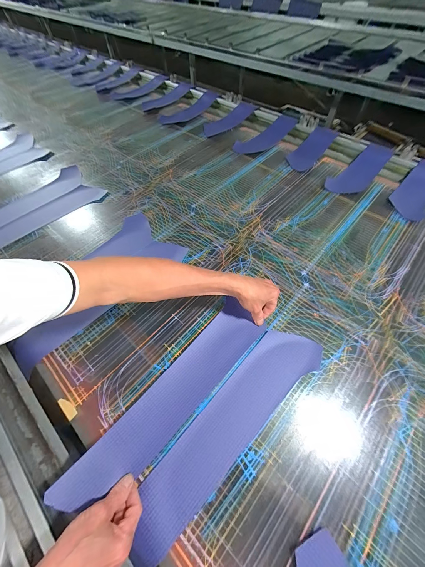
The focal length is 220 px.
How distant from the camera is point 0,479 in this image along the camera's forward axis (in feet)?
1.185

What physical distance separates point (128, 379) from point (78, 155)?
3.025 ft

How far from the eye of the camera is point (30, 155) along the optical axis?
907 millimetres

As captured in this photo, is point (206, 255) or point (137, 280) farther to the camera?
point (206, 255)

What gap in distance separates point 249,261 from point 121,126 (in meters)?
0.914

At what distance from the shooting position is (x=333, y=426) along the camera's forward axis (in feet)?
1.283

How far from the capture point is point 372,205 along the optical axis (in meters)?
0.671

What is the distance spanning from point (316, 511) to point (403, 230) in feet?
2.219

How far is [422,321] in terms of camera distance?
480 millimetres

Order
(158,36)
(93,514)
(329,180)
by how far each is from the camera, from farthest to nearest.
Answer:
(158,36) > (329,180) > (93,514)

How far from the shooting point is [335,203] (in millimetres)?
675

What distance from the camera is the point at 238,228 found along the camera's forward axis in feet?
2.129

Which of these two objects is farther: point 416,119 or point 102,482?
point 416,119

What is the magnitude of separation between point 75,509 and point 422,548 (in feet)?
1.586

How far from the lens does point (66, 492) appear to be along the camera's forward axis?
31.7 centimetres

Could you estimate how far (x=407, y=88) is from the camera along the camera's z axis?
1.059m

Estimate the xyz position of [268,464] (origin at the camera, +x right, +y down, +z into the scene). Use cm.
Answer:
(9.3, 29.6, 36.5)

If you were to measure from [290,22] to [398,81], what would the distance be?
919mm

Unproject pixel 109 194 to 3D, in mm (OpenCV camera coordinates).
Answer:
(-346, -298, 749)

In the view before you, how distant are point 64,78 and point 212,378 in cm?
211.6

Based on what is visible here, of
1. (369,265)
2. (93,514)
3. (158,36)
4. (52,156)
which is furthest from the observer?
(158,36)

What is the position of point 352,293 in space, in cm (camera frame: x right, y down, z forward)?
(32.8, 2.4, 52.1)

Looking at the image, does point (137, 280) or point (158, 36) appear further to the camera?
point (158, 36)
